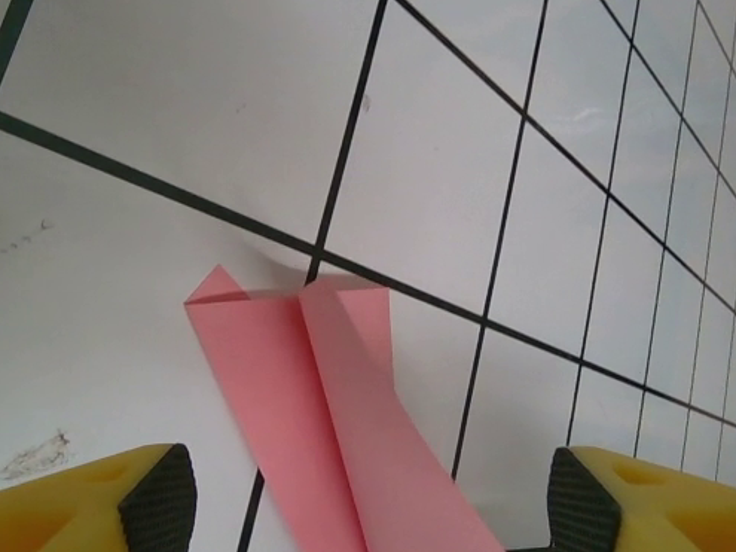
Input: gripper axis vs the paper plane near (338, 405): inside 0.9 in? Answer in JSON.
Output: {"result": false}
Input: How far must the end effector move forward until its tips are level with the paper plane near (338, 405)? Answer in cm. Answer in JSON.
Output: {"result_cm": 8}
